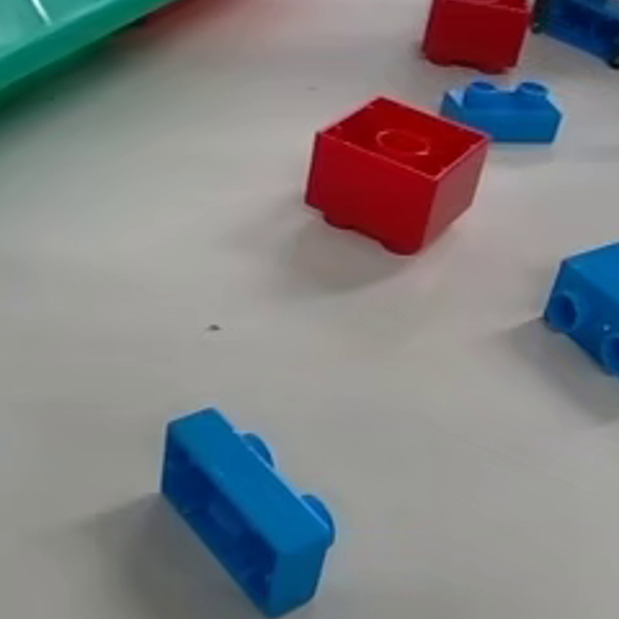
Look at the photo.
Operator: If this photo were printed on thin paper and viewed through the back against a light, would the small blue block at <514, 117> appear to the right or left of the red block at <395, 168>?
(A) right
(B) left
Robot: B
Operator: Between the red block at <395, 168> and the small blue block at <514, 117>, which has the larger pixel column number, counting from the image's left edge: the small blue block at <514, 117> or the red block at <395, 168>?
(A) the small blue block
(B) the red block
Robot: A
